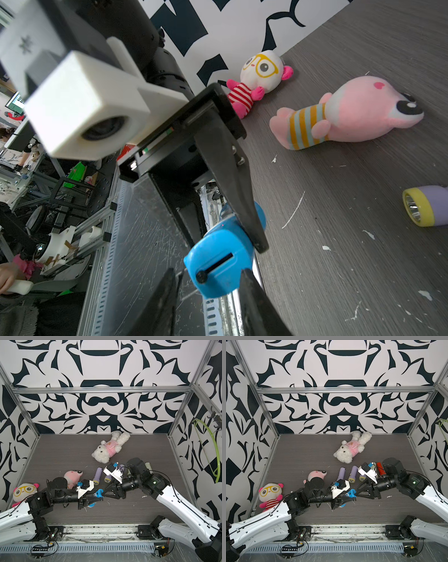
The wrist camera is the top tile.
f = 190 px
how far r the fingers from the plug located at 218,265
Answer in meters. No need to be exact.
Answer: 0.01m
